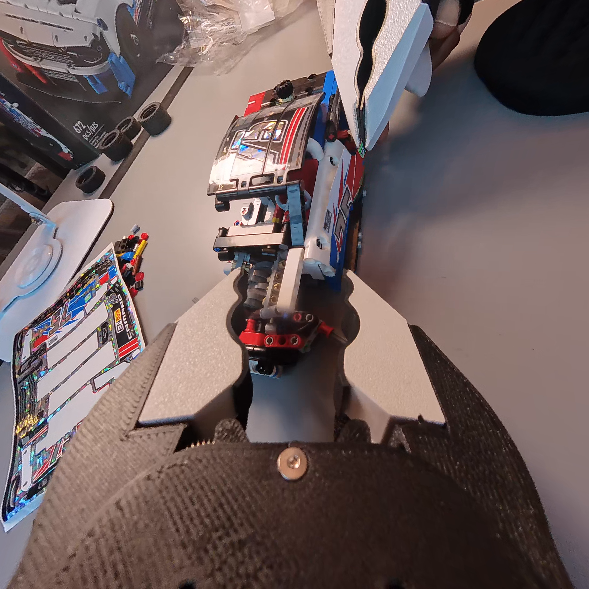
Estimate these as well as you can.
What is the depth value of the surface at (515, 349)? Reply in plain English.
The surface at (515, 349) sits about 129 mm away.
Checking: how far is the surface at (137, 61) from my camera right now? Reply in plain English.
Estimated at 421 mm.
Compute the depth of the surface at (478, 358) in camera coordinates. Reply in plain English.
133 mm.
Is the surface at (518, 228) further away from the camera than the surface at (2, 477)? Yes or no?
No.
At what distance from the camera does the surface at (338, 271) appear? Reply in plain English.
I'd say 161 mm.
Depth of the surface at (364, 36) from the viewer? Reply in plain English.
Estimated at 150 mm.
